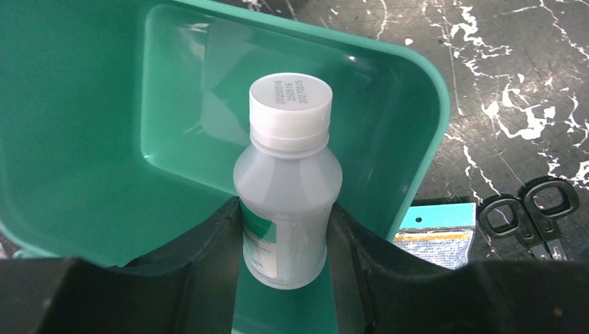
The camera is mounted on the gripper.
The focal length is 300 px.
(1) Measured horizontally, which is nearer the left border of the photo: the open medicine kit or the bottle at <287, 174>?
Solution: the open medicine kit
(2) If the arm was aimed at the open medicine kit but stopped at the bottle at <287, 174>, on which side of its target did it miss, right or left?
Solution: right
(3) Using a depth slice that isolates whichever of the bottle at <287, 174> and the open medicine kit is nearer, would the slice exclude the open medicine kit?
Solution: yes
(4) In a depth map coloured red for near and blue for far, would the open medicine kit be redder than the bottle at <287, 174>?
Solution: no
